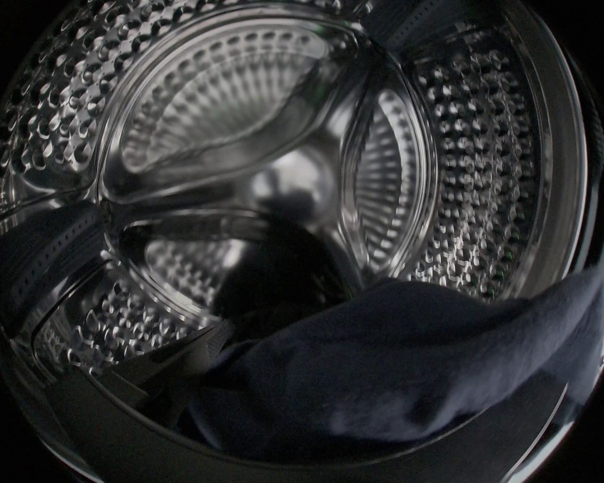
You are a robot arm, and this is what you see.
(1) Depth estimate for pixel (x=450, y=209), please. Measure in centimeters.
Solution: In camera coordinates, pixel (x=450, y=209) has a depth of 20.1 centimeters.
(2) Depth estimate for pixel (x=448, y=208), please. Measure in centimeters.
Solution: In camera coordinates, pixel (x=448, y=208) has a depth of 20.3 centimeters.
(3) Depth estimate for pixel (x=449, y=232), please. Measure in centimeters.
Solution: In camera coordinates, pixel (x=449, y=232) has a depth of 20.3 centimeters.
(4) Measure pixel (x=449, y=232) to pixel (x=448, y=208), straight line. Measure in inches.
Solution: The estimated distance from pixel (x=448, y=208) to pixel (x=449, y=232) is 1.5 inches.
